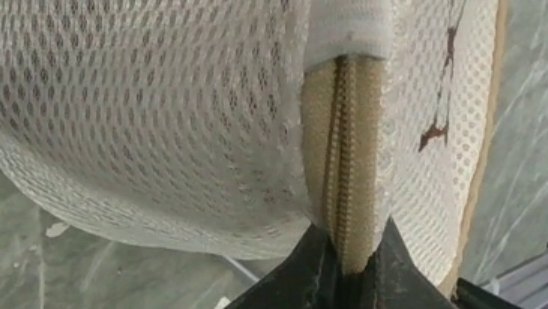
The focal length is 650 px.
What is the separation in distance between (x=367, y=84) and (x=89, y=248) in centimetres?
19.7

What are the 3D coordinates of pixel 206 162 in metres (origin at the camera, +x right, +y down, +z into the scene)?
(-0.014, 0.002, 0.142)

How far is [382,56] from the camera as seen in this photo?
111 mm

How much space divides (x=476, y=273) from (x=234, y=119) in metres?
0.46

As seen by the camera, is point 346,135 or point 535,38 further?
point 535,38

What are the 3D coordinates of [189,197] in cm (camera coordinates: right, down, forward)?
(-1.8, 1.0, 15.3)

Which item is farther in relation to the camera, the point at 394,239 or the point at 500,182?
the point at 500,182

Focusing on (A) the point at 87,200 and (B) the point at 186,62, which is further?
(A) the point at 87,200

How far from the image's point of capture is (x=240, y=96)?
0.422 feet

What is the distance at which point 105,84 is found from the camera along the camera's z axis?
151 mm

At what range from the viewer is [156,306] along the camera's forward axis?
1.032 feet

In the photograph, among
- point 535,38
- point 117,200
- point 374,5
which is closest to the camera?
point 374,5

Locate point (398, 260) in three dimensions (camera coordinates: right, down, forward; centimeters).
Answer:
(2.1, 1.7, 10.6)

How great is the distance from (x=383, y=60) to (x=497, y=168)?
0.42 metres

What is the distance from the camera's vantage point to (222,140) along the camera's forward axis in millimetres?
136

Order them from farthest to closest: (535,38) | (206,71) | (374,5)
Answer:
1. (535,38)
2. (206,71)
3. (374,5)

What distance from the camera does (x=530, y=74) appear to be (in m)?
0.49

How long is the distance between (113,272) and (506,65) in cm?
31.0

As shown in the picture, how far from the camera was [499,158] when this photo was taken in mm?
498

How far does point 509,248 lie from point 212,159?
502 millimetres

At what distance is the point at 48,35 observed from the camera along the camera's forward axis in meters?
0.16

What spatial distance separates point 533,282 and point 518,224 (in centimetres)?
11.3

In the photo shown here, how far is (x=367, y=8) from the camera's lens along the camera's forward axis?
110 millimetres
